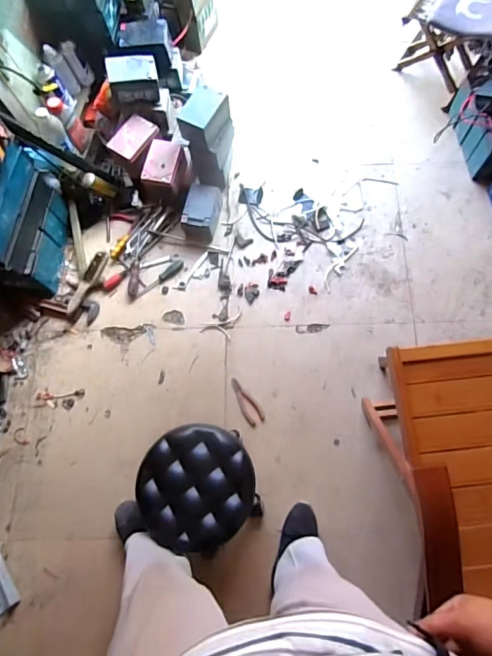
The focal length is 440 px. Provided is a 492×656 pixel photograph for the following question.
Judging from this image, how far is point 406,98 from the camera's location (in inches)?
63.04

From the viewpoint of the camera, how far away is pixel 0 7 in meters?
1.176

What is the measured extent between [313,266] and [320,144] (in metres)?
0.488

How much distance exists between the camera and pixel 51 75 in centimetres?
136.2

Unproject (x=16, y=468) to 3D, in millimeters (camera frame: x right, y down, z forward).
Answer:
(-658, 400, 1327)

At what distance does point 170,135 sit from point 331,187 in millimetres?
599

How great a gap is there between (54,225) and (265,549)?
1.170 metres

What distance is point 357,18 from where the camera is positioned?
1.731 meters

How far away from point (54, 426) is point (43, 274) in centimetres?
47.1

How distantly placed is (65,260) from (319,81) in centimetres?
116.9

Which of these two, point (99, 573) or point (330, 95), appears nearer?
point (99, 573)

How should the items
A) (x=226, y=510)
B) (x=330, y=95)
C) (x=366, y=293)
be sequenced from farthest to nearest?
1. (x=330, y=95)
2. (x=366, y=293)
3. (x=226, y=510)

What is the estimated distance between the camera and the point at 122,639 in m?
0.606

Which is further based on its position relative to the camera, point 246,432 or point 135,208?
point 135,208

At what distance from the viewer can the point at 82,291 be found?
55.84 inches

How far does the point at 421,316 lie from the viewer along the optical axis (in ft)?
4.562

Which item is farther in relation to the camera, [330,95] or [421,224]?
[330,95]

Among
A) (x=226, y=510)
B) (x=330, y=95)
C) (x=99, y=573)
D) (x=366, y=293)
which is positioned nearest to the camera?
(x=226, y=510)

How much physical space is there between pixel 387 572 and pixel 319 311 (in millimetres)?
748

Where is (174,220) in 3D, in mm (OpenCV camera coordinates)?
(-243, -369, 1489)

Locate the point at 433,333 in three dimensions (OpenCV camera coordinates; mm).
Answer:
(600, 16, 1377)

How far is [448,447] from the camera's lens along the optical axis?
0.982m

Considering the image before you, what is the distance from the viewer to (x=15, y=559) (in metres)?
1.257
